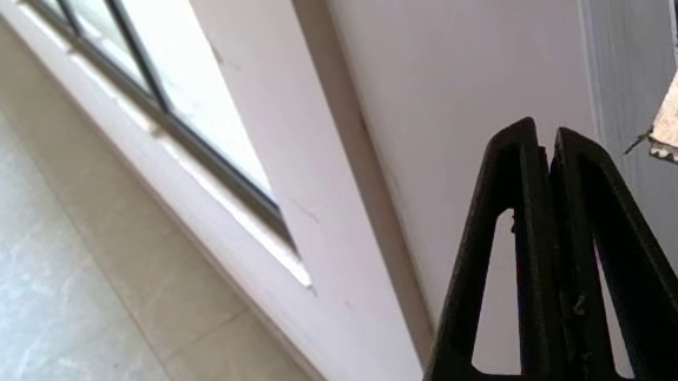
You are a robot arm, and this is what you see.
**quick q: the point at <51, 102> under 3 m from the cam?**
No

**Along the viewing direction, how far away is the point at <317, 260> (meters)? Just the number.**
1.32

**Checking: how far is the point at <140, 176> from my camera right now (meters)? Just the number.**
3.06

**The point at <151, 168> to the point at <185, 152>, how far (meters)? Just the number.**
0.53

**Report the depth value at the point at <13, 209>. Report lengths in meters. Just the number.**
3.19

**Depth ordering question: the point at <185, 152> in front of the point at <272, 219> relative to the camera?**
No

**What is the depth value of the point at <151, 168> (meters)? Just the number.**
2.58

